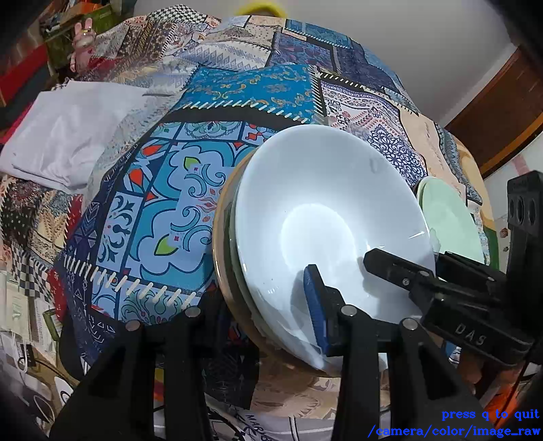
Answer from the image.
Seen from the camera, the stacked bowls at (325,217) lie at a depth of 14.6 centimetres.
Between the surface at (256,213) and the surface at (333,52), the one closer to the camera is the surface at (256,213).
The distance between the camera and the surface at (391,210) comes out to 14.1 centimetres.
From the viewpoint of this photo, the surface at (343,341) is 6.4 centimetres away.
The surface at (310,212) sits 14.2 centimetres from the camera.
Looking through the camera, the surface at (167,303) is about 11.1 centimetres away.
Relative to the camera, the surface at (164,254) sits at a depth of 12.4 centimetres.
